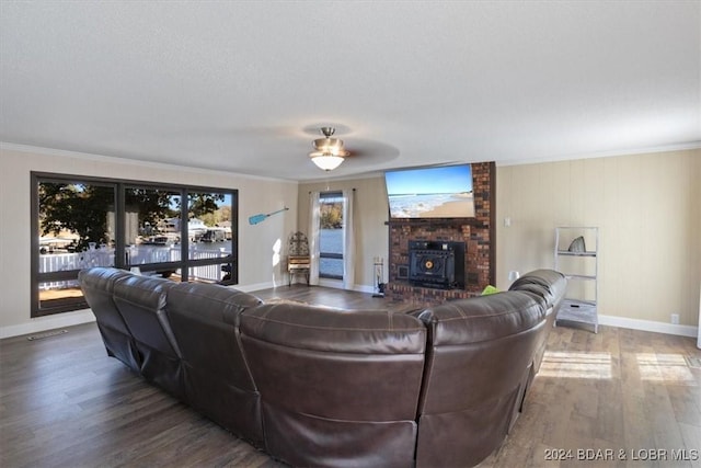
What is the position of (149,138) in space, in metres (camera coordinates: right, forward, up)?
(-2.27, 4.16, 1.08)

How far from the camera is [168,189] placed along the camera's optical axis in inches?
238

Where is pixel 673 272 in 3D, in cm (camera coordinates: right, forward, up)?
(400, 455, -47)

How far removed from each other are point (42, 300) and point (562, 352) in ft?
20.8

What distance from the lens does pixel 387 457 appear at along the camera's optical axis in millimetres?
1834

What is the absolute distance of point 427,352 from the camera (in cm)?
168

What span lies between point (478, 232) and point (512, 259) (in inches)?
25.8

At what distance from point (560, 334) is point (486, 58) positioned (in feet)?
12.2

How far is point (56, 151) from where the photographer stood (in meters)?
4.73

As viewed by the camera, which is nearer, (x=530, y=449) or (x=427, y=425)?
(x=427, y=425)

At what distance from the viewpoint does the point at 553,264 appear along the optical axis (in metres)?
5.28

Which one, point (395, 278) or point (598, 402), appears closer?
point (598, 402)

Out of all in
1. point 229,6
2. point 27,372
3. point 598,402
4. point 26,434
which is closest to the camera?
point 229,6

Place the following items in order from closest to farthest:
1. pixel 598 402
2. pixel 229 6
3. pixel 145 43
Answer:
pixel 229 6 → pixel 145 43 → pixel 598 402

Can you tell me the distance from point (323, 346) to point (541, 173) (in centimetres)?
495

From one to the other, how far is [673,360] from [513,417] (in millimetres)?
2592

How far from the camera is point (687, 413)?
8.64ft

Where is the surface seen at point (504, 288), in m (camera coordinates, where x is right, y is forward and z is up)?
(2.43, 5.79, -0.86)

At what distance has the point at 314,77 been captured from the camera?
8.00ft

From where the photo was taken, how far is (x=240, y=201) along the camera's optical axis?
7133 mm

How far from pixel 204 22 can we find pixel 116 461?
242cm

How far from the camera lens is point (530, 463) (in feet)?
6.84

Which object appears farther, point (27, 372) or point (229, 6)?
point (27, 372)
